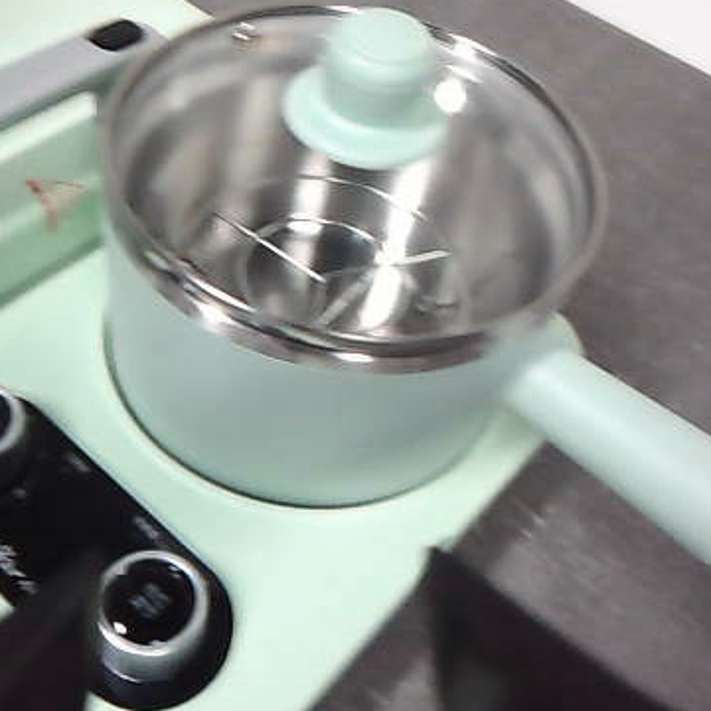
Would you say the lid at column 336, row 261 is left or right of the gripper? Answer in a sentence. With the gripper as reference, the lid at column 336, row 261 sits to the right.
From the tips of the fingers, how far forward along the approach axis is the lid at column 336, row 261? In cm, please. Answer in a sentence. Projected onto the approach axis, the distance from the fingertips to the lid at column 336, row 261 comes to 22.6cm.
